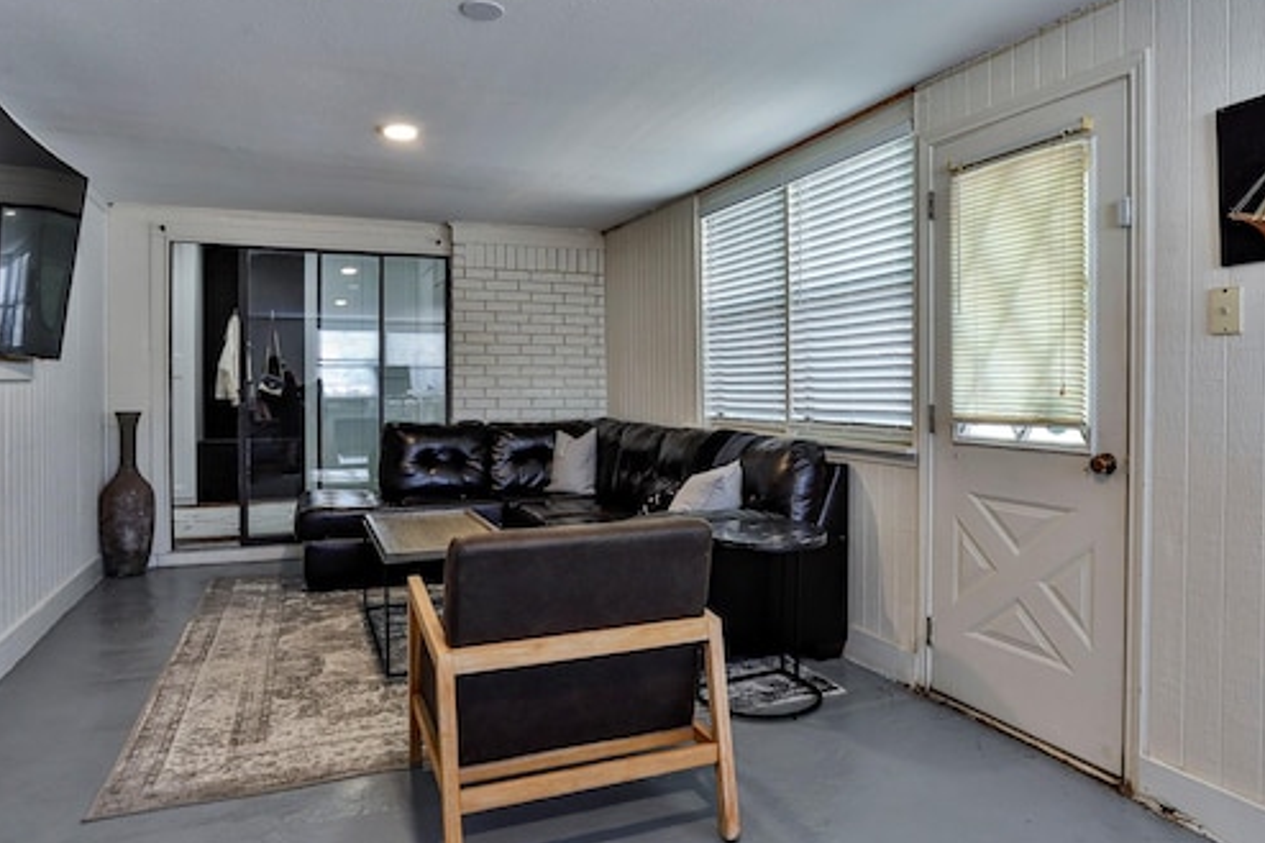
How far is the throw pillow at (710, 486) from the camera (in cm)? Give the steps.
Edge pixels: (670, 503), (742, 503)
True size ≈ 31.5 cm
Size in the image = 742 - 670 = 72 px
Focal length ≈ 870 px
Depth = focal length · true size / size in the image = 870 · 31.5 / 72 = 380.6 cm
